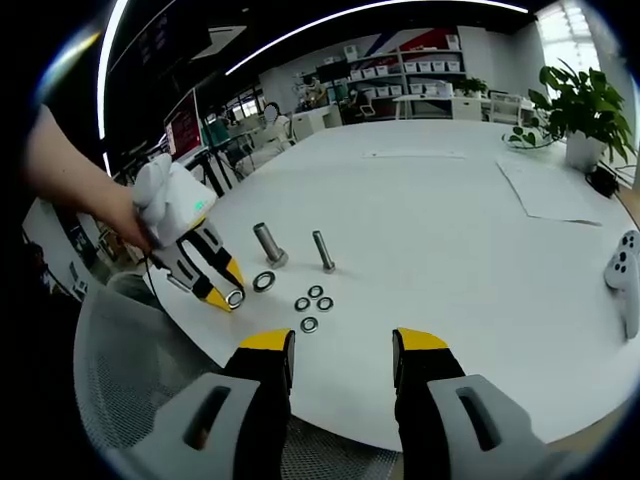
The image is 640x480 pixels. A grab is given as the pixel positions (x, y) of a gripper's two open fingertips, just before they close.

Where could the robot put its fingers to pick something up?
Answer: [[261, 257], [275, 230]]

